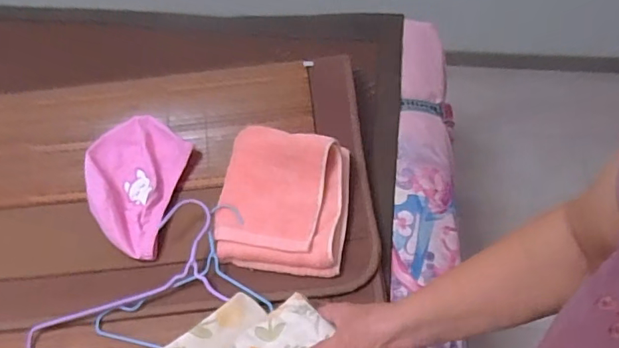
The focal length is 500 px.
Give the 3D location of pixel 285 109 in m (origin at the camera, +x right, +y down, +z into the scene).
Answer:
(-0.037, -0.100, 0.788)

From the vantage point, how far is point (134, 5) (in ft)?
5.383

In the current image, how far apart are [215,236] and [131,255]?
120mm

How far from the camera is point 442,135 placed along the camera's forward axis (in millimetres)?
854

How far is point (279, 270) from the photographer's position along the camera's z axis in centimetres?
65.8

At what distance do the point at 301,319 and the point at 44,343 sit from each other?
337 mm

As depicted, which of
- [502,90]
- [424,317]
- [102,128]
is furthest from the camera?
[502,90]

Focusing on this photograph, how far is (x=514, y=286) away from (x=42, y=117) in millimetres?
718

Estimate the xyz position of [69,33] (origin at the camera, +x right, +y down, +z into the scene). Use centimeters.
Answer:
(-52.7, -30.8, 110.3)

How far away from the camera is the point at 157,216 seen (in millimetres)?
700

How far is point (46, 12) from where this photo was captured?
109.4cm

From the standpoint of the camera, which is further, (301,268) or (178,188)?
(178,188)

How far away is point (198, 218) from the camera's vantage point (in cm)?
72.0

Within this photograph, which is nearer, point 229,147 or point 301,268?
point 301,268

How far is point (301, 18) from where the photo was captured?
107.3 centimetres

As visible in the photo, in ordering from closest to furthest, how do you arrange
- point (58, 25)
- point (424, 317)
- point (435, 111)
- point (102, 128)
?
point (424, 317) < point (102, 128) < point (435, 111) < point (58, 25)

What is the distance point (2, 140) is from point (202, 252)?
36.4cm

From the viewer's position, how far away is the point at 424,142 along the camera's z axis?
2.710 ft

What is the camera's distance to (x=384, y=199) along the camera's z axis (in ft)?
2.415

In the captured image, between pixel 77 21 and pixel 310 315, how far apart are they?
0.871m

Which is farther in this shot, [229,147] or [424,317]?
[229,147]

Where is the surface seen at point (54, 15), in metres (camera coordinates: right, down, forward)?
(-0.554, -0.344, 1.092)

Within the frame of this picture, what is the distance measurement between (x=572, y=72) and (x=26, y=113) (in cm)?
161.5
